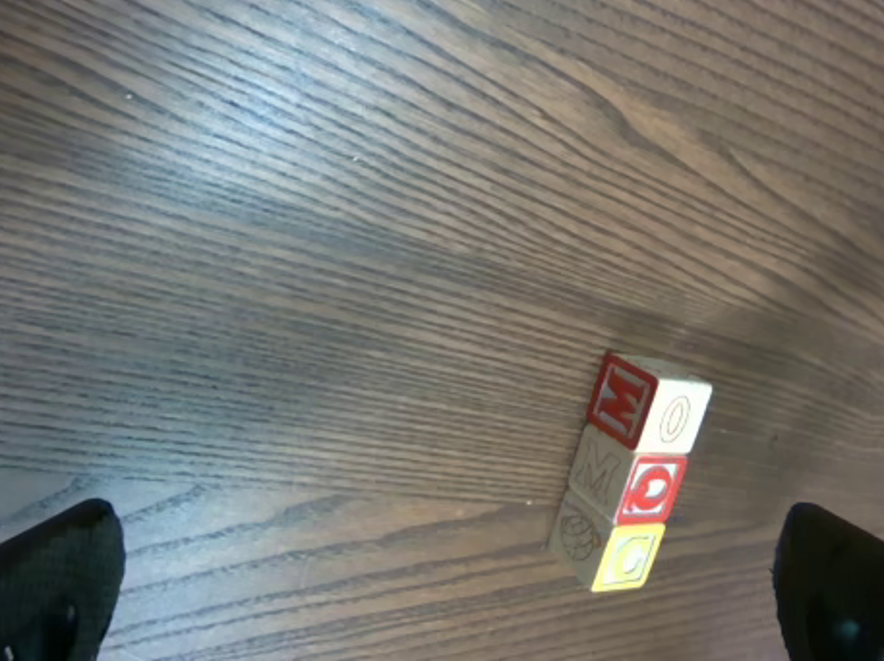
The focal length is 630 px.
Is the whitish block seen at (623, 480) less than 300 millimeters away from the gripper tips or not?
Yes
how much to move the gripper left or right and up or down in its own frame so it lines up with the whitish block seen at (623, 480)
Right: 71 millimeters, then down: 90 millimeters
